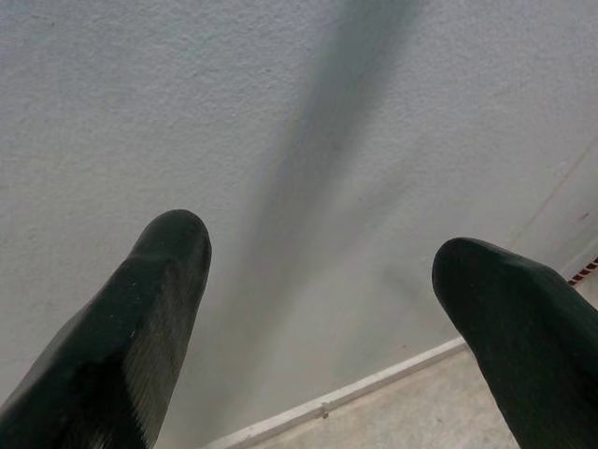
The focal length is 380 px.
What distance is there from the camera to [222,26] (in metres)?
0.153

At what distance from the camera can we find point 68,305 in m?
0.226

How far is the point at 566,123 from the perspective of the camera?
0.295m

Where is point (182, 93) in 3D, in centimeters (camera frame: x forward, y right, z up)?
(16.5, -5.2, 5.8)

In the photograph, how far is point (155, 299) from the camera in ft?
0.210

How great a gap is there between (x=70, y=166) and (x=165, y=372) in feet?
0.443

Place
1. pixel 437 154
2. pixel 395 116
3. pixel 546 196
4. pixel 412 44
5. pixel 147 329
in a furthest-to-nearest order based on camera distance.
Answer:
pixel 546 196, pixel 437 154, pixel 395 116, pixel 412 44, pixel 147 329

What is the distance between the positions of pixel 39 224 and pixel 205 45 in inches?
4.57

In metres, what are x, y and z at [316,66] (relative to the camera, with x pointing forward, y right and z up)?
(0.181, 0.007, 0.076)

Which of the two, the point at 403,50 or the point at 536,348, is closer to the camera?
the point at 536,348

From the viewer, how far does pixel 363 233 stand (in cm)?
30.1

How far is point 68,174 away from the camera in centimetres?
17.0

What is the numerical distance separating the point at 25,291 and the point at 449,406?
0.845 meters

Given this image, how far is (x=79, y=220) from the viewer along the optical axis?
0.189m

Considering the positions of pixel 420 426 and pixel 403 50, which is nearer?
pixel 403 50

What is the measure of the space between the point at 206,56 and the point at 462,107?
6.43 inches

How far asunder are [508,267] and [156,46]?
145 mm

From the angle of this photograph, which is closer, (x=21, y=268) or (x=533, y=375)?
(x=533, y=375)

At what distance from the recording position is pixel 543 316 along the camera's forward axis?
65 mm

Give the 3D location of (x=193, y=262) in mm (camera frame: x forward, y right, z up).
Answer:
(86, -24, -8)

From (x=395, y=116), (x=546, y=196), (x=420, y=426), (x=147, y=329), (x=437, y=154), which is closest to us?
(x=147, y=329)

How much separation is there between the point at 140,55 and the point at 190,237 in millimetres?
98

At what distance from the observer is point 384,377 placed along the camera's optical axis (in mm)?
745
